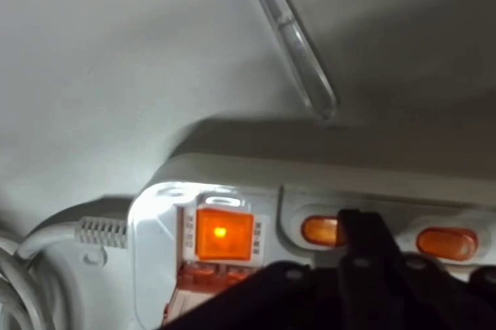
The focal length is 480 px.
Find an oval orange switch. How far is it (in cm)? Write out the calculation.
Pixel: (446, 242)
Endpoints: (416, 242), (477, 245)
Span in pixels = √((477 − 416)² + (245 − 242)²) = 61 px
Real span ≈ 2.2 cm
Depth = focal length × real span ÷ span in pixels = 480 × 2.2 ÷ 61 = 17.3 cm
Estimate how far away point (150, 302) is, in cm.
18.8
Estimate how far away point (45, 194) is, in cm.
21.7
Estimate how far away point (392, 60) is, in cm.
18.9
